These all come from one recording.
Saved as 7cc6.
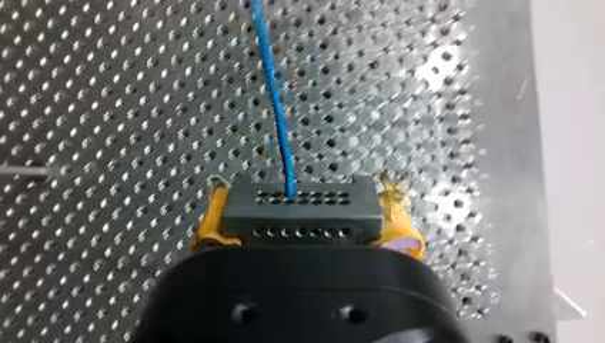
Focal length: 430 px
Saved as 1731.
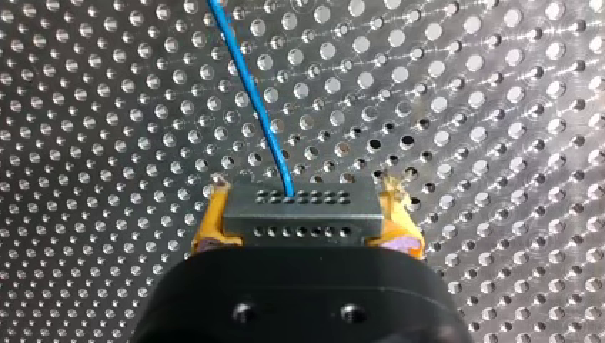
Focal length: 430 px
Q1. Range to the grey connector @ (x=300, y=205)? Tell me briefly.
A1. Roughly 0.117 m from the viewpoint.

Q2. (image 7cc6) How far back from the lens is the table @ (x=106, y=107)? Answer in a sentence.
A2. I'd estimate 0.357 m.

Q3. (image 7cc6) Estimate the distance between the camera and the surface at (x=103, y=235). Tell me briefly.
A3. 0.358 m or so.

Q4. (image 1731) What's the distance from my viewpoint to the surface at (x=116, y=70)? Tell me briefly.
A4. Estimated at 0.293 m.

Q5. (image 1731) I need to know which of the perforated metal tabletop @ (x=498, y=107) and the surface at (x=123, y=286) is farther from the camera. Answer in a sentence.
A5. The surface at (x=123, y=286) is further.

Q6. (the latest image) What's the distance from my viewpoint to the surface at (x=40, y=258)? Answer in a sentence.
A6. The depth is 0.368 m.

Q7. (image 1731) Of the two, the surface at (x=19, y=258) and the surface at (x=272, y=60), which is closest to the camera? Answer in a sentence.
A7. The closer one is the surface at (x=272, y=60).

